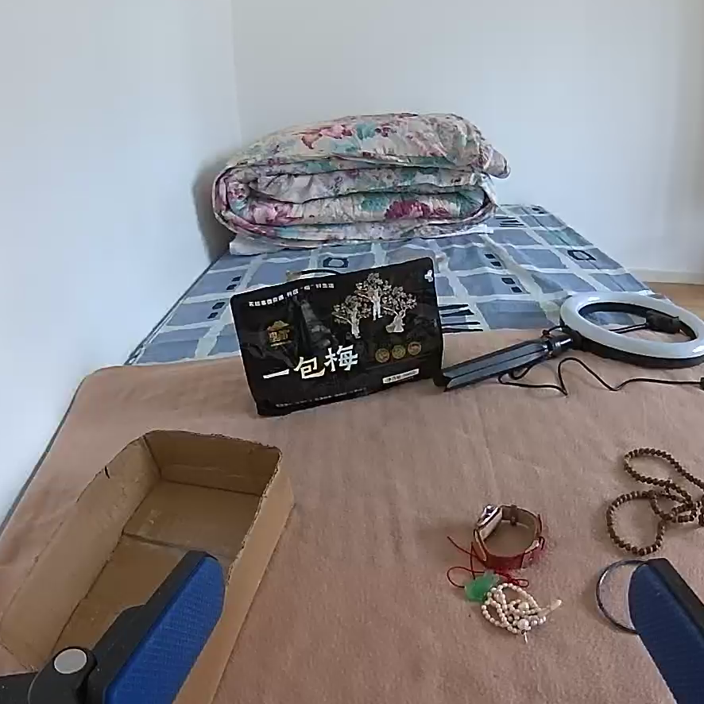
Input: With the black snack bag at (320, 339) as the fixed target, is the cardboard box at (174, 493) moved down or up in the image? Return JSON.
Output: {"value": "up"}
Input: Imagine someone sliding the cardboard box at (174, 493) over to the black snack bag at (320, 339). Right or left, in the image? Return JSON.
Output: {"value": "right"}
